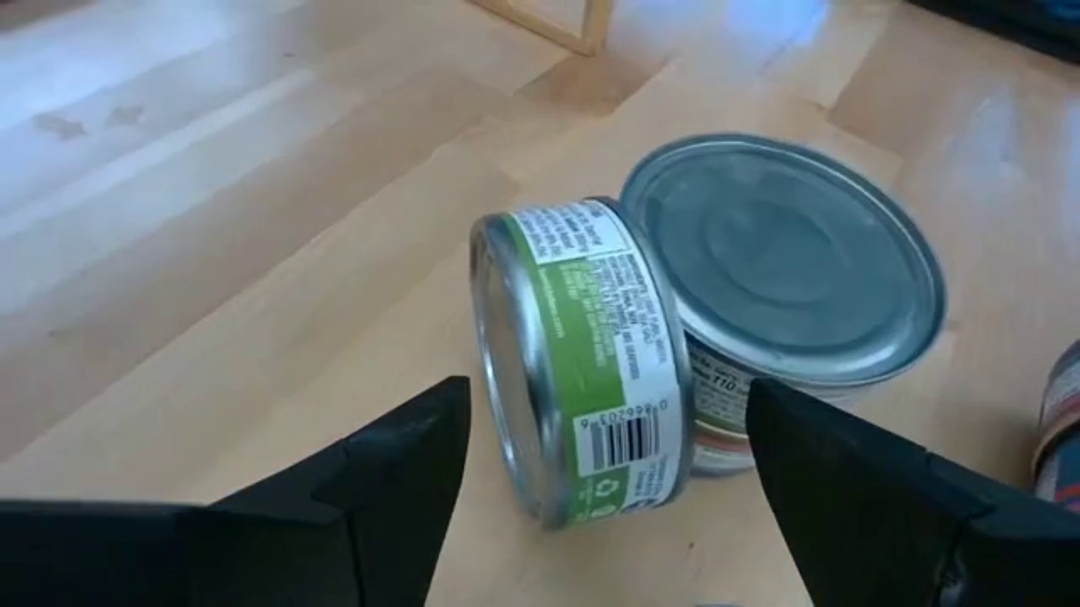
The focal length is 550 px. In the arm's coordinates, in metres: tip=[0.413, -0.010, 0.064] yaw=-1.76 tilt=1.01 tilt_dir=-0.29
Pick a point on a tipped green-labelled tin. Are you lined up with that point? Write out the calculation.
Tipped green-labelled tin: pixel (574, 365)
Where the gripper would land if lowered straight down: (595, 403)
Offset right in the image ~ -0.005 m
Offset up in the image ~ 0.006 m
Image right, in the arm's axes = (cos(yaw), sin(yaw)) = (cos(-1.76), sin(-1.76)) = (-0.188, -0.982)
Image up, in the arm's axes = (-sin(yaw), cos(yaw)) = (0.982, -0.188)
Move = offset right * image right + offset up * image up = -0.005 * (-0.188, -0.982) + 0.006 * (0.982, -0.188) = (0.007, 0.004) m
Goal = tip + move = (0.413, -0.010) + (0.007, 0.004) = (0.420, -0.006) m
Distance to move = sqrt(0.007**2 + 0.004**2) = 0.008 m
Lined up (within 0.02 m)? 0.008 < 0.02, so yes
